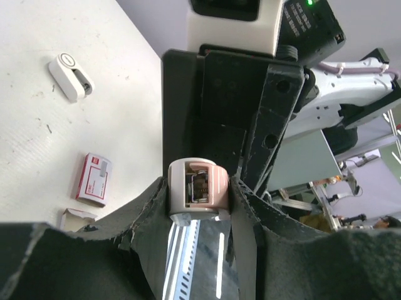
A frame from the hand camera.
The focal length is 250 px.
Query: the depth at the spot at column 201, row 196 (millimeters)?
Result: about 121 millimeters
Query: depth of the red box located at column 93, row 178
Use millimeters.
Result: about 323 millimeters
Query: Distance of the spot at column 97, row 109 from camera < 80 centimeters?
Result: yes
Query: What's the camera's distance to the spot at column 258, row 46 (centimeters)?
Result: about 14.7 centimeters
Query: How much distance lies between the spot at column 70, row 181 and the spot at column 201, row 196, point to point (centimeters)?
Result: about 25.2 centimeters
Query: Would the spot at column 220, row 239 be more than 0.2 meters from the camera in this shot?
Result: yes
